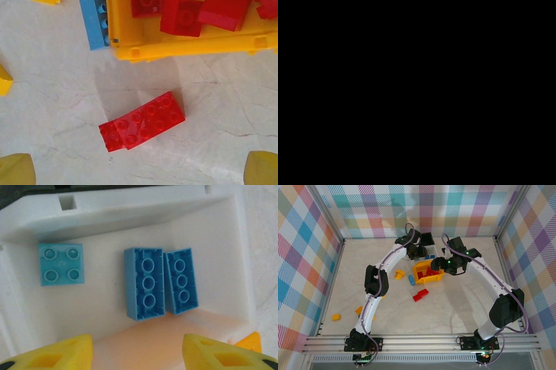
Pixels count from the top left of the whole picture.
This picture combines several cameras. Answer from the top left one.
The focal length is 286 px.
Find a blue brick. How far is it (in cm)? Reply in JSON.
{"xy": [95, 17], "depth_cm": 29.0}
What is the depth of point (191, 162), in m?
0.287
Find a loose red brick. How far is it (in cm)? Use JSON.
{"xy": [142, 121], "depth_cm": 27.3}
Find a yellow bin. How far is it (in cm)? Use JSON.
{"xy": [217, 40], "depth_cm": 18.7}
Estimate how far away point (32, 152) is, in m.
0.408
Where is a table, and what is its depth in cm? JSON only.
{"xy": [231, 124], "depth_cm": 26.4}
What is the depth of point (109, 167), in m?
0.341
